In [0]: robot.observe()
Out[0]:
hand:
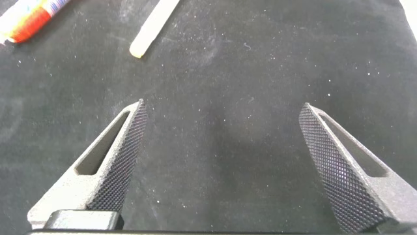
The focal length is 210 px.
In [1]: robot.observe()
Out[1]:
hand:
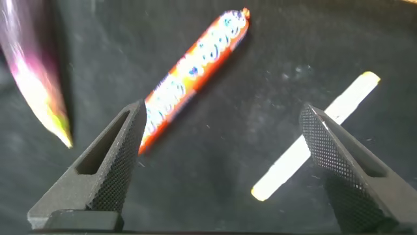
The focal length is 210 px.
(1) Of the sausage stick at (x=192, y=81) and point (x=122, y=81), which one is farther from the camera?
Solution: point (x=122, y=81)
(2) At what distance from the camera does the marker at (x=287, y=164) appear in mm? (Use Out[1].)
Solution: ~202 millimeters
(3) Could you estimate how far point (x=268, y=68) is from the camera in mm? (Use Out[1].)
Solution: ~200 millimeters
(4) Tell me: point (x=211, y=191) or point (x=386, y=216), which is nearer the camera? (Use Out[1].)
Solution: point (x=386, y=216)
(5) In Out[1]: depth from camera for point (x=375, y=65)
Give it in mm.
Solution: ~184 millimeters
